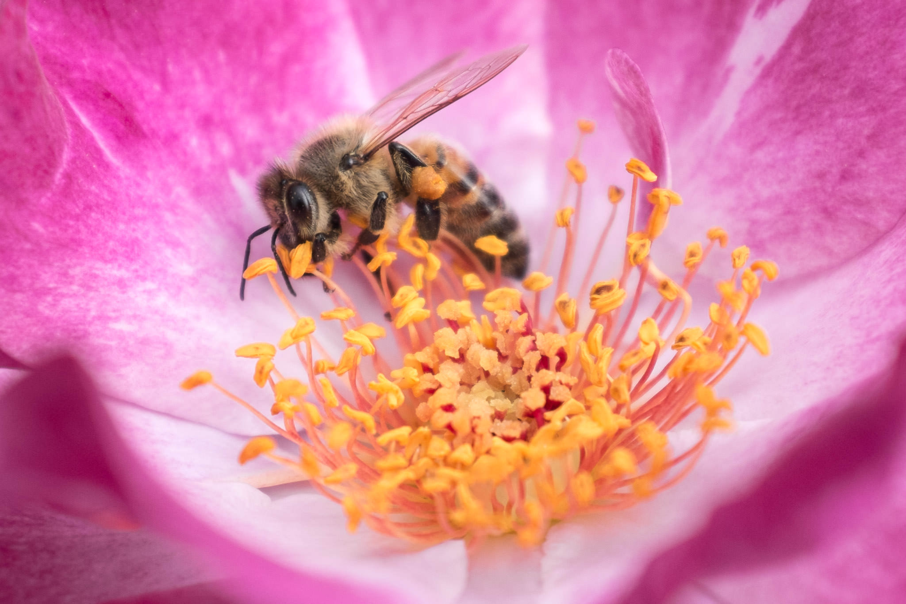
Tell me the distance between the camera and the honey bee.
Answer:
around 6.3 centimetres
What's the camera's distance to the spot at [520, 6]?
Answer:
around 7.3 centimetres
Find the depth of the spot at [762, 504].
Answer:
around 4.5 centimetres
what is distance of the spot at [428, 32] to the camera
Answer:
around 7.3 centimetres
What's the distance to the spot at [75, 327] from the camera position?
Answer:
around 5.9 centimetres
